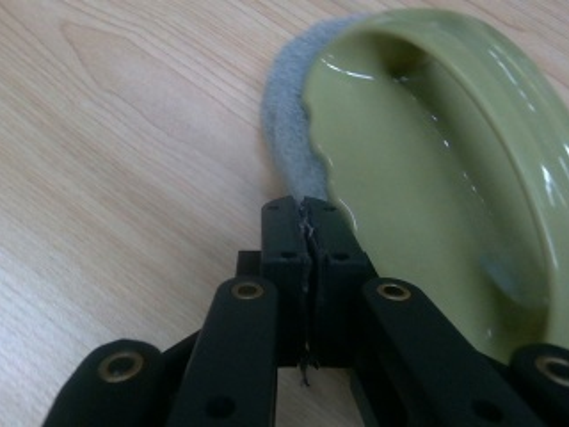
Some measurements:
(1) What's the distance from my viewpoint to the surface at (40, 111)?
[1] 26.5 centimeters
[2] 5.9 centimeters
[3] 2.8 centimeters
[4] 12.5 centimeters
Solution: [4] 12.5 centimeters
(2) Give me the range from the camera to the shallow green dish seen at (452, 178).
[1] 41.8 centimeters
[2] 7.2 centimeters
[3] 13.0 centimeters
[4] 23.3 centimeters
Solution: [3] 13.0 centimeters
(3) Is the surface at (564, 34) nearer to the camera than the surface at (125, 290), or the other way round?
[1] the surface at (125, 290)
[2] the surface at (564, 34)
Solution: [1] the surface at (125, 290)
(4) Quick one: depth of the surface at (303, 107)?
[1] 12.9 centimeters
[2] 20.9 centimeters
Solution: [1] 12.9 centimeters
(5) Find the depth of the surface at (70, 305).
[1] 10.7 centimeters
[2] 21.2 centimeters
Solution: [1] 10.7 centimeters
